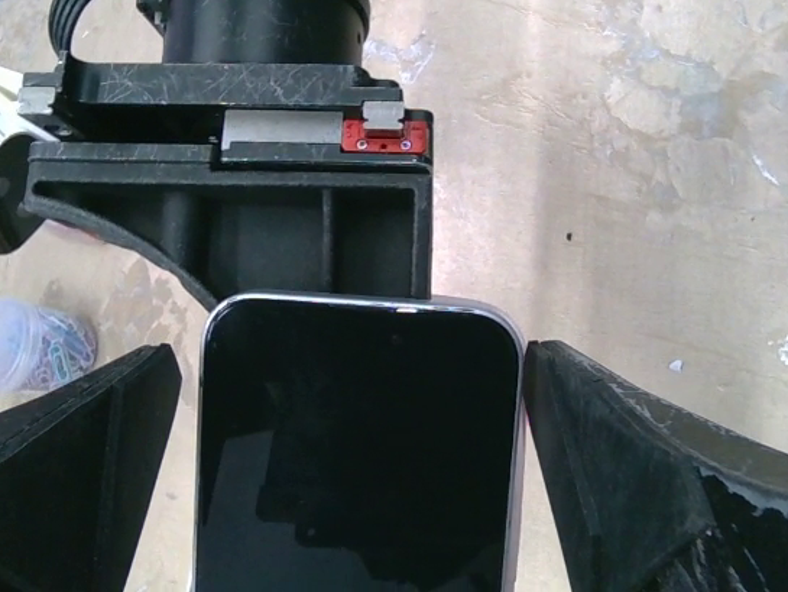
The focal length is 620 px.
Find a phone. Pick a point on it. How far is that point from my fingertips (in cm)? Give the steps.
Where the fingertips would meet: pixel (352, 357), depth ≈ 14.8 cm
Phone: pixel (357, 458), depth ≈ 13.3 cm
Ahead = object depth - fingertip depth = 13.3 - 14.8 = -1.5 cm
Right of the fingertips ≈ 0.2 cm
Down from the fingertips ≈ 1.9 cm
Distance = sqrt(ahead^2 + right^2 + down^2) = sqrt((-1.5)^2 + 0.2^2 + 1.9^2) = 2.4 cm
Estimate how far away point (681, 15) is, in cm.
31.9
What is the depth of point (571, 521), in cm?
11.7
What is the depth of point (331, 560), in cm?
13.3
